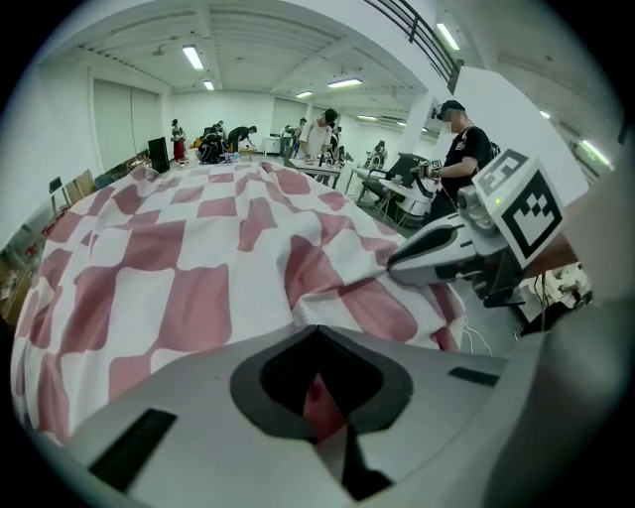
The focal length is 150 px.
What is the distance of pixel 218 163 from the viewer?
137.4 cm

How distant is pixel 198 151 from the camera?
1221 millimetres

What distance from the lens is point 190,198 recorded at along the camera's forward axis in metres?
0.231

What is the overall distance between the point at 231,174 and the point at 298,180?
0.182 meters

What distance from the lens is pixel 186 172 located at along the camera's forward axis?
0.330 meters

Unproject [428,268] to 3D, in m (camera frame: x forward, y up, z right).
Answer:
(0.130, -0.015, 0.113)

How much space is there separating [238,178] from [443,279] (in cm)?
42.8

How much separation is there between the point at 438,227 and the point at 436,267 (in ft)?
0.193

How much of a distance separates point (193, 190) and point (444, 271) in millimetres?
439

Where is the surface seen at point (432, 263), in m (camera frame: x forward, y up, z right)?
(0.125, -0.010, 0.114)

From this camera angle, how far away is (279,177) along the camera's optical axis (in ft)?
1.134

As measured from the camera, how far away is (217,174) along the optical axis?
333mm

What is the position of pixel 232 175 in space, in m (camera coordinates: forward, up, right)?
(0.335, 0.204, -0.217)

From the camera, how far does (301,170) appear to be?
1830 millimetres

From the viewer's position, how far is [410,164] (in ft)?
5.787

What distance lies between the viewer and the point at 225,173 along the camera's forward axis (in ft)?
1.123
